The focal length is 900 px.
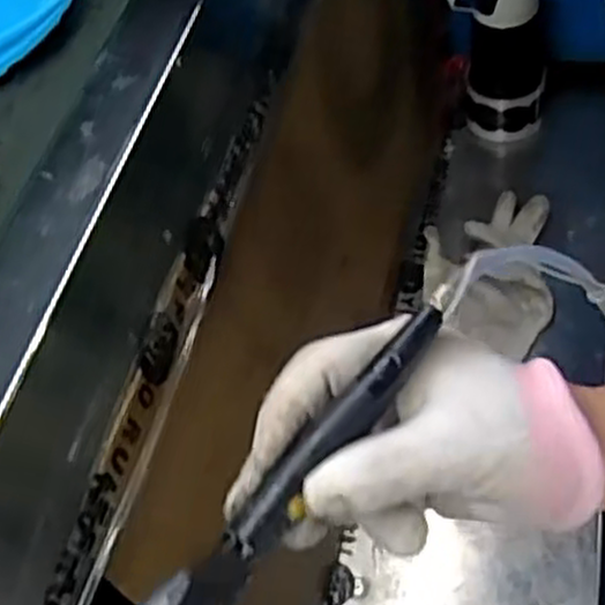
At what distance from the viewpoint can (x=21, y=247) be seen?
36.8cm

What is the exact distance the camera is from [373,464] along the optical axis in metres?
0.29

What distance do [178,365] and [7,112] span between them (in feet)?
0.47

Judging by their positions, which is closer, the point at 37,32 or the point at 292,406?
the point at 292,406

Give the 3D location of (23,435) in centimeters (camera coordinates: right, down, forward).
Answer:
(-24.2, 11.6, 81.8)

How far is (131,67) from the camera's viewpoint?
16.84 inches

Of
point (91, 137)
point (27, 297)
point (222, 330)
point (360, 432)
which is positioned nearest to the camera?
point (360, 432)

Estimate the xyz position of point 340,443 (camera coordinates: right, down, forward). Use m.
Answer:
(0.012, 0.046, 0.295)

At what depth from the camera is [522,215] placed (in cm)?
83.7

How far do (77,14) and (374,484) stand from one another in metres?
0.30

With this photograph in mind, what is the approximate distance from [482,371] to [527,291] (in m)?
0.50

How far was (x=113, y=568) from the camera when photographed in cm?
41.4

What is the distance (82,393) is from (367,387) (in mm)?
605

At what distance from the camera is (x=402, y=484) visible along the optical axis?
11.48 inches

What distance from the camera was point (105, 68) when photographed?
428 mm

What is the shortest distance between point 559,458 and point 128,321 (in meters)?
0.67

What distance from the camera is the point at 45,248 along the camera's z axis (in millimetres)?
366

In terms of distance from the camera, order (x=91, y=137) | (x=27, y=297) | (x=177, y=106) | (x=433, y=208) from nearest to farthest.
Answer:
(x=27, y=297) < (x=91, y=137) < (x=433, y=208) < (x=177, y=106)

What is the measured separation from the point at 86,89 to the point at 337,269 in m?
0.31

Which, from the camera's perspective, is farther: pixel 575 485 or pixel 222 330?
pixel 222 330

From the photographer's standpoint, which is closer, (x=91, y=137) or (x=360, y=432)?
(x=360, y=432)

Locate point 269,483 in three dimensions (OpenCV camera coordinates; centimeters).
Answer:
(-1.0, 5.7, 28.9)

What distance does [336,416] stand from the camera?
29.6 centimetres
